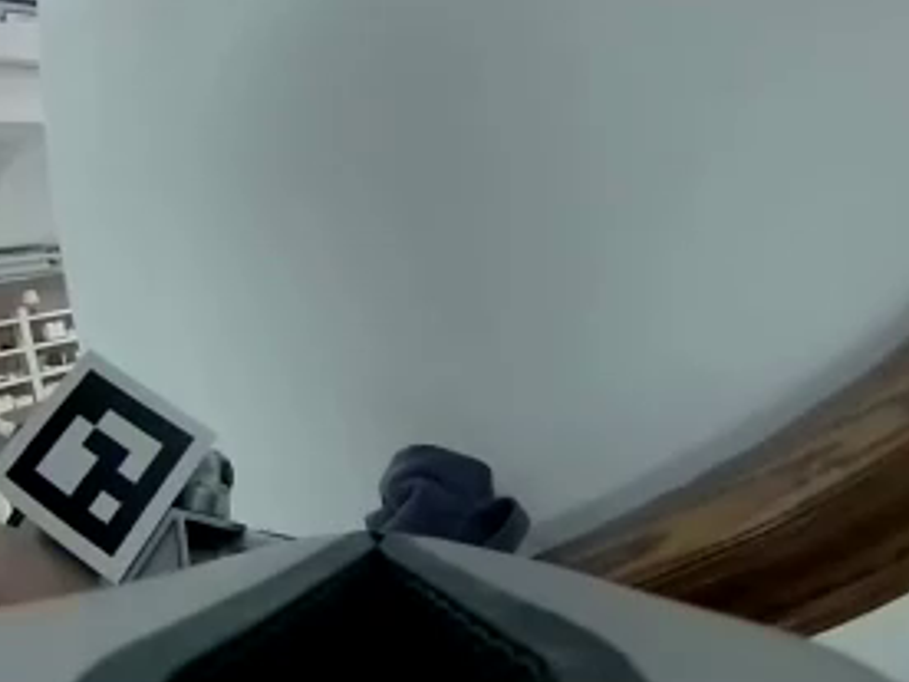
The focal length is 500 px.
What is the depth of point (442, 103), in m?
0.26
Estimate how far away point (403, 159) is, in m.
0.28
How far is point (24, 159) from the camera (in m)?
2.42
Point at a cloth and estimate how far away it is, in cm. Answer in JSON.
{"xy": [449, 495], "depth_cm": 23.3}
